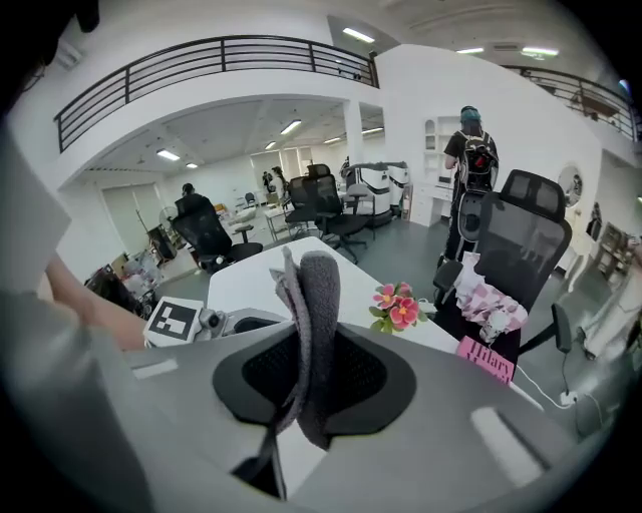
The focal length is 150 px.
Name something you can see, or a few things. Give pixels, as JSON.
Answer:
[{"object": "cloth", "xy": [314, 322]}]

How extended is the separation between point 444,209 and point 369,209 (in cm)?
171.2

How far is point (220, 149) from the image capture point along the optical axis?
380.4cm

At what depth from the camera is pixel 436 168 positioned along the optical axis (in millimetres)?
2116

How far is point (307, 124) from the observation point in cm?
384.0

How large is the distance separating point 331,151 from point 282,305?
238.91 inches

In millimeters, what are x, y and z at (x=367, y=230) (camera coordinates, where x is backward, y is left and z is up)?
(-2436, -805, 309)

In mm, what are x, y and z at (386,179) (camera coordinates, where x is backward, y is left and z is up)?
(-2313, -1146, 1183)

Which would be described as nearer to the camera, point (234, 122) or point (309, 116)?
point (234, 122)

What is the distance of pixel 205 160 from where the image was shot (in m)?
4.001

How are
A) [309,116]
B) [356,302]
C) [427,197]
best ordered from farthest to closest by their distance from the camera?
[309,116] → [427,197] → [356,302]

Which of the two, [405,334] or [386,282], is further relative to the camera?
[386,282]

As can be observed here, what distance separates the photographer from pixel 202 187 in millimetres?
4209

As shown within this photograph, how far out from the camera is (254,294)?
0.528 m

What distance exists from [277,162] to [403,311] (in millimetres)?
5882

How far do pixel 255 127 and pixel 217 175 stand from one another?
7.303 feet

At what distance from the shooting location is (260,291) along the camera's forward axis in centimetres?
53.9

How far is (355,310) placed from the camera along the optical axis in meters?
0.417
